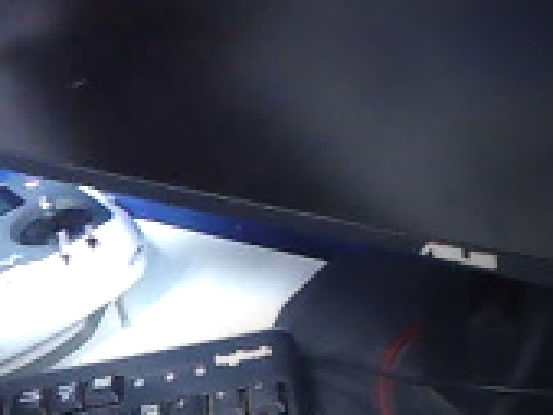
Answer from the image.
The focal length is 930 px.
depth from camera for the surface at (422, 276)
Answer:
54.0 centimetres
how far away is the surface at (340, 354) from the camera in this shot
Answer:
50.1 centimetres
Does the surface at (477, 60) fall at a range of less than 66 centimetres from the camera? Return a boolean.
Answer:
true
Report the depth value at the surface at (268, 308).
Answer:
55.7 centimetres
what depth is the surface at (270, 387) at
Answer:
45.5 centimetres
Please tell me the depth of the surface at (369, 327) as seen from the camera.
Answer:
51.4 centimetres
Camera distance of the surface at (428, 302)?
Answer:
52.2 centimetres
